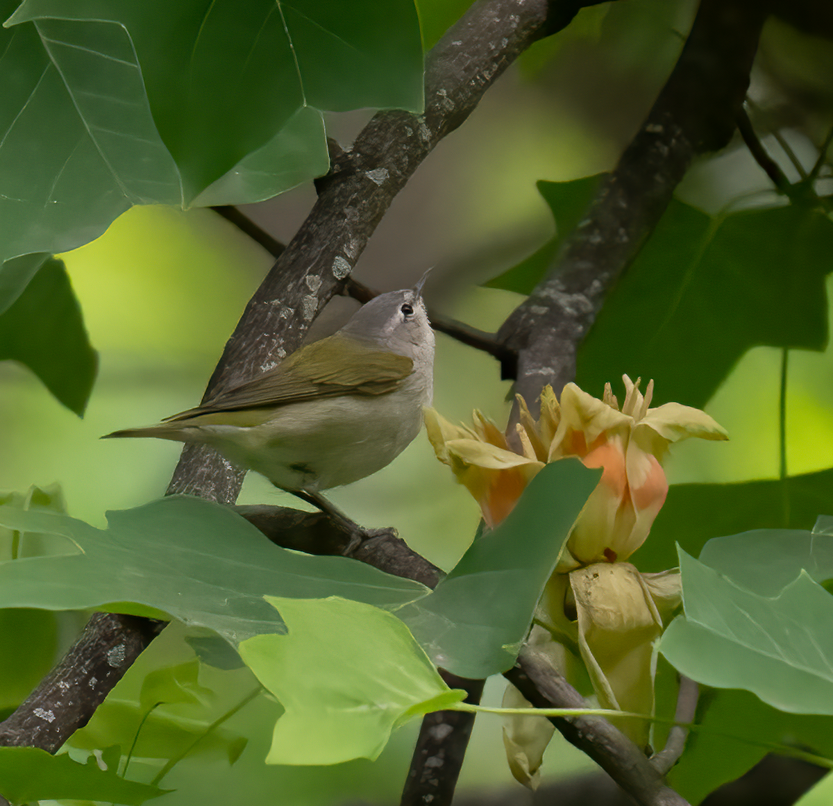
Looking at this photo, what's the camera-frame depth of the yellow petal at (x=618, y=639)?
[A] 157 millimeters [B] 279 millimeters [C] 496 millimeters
B
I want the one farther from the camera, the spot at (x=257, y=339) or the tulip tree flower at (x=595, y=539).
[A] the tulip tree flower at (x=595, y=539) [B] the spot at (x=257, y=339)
B
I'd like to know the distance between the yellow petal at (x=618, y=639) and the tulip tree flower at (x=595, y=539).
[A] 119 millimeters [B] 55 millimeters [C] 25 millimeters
C
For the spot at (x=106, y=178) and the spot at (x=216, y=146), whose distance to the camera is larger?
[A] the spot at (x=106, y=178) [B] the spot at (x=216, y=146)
A
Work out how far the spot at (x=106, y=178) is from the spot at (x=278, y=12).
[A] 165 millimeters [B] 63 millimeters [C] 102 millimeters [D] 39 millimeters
C
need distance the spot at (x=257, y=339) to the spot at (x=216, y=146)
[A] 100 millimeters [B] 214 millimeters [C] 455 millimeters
A
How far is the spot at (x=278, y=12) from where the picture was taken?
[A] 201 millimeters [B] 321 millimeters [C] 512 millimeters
B
